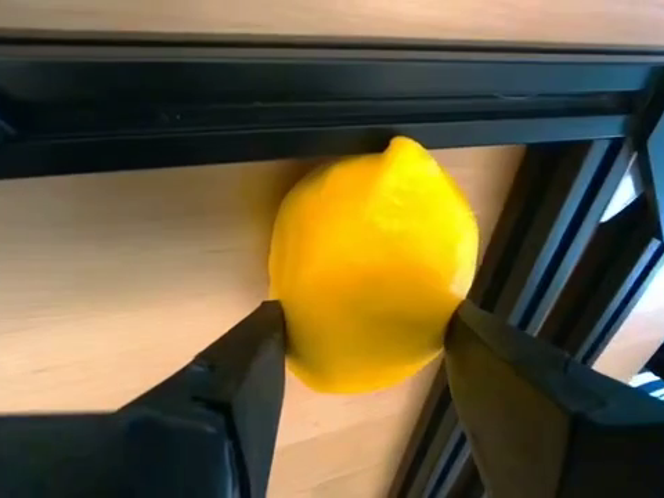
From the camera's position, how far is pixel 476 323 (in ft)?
0.297

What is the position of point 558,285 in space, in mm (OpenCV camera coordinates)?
(84, 14, 170)

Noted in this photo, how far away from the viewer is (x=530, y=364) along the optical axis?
2.86 inches

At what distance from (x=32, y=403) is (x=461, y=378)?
0.126m

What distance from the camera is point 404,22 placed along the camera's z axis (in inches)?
3.73

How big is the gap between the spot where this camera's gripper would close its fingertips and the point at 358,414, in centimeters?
11.9

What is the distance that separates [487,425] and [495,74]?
0.075m

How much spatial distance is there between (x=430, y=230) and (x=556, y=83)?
53mm

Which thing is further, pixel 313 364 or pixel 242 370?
pixel 313 364

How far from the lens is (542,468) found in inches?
2.60

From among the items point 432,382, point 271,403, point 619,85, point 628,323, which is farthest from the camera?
point 628,323

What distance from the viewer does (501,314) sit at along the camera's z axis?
0.174 m

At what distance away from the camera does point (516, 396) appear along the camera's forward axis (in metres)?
0.072

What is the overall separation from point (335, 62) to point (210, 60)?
24 millimetres

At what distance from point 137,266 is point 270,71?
0.217ft

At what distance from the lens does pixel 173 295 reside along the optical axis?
12.9cm

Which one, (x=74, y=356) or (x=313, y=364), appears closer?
(x=313, y=364)

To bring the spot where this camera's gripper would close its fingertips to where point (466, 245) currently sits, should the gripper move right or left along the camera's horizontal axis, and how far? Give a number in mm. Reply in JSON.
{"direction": "right", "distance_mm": 22}

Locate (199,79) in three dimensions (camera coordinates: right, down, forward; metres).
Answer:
(-0.024, -0.030, 0.080)

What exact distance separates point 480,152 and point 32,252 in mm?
123

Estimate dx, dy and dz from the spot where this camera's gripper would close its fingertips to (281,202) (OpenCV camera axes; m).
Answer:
(-0.021, -0.031, 0.013)

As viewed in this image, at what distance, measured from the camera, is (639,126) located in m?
0.132

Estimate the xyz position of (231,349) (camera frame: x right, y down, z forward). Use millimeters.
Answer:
(-17, 17, 77)

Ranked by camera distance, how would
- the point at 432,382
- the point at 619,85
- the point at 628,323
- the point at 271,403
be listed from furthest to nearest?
the point at 628,323 > the point at 432,382 > the point at 619,85 > the point at 271,403

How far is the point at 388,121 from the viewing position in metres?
0.098

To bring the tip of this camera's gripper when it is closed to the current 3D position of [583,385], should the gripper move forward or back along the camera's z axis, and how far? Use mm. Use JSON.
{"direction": "back", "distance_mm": 43}

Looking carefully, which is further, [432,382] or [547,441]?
[432,382]
